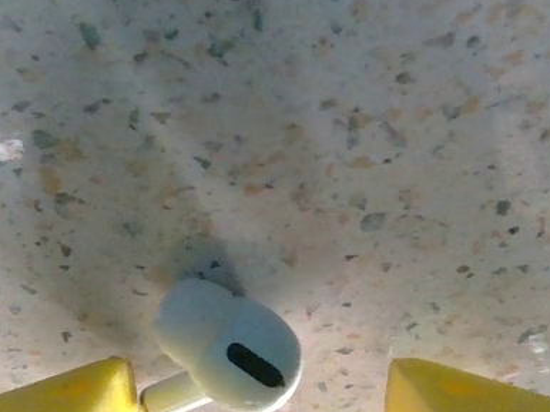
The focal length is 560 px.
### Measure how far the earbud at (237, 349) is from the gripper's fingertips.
0.7 in

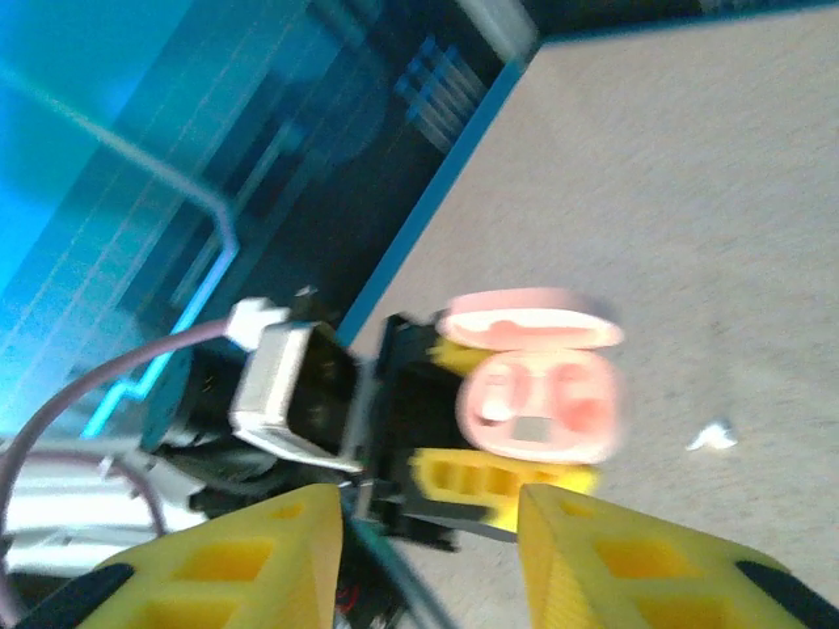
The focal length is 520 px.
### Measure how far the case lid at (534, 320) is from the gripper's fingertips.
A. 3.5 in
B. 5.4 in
A

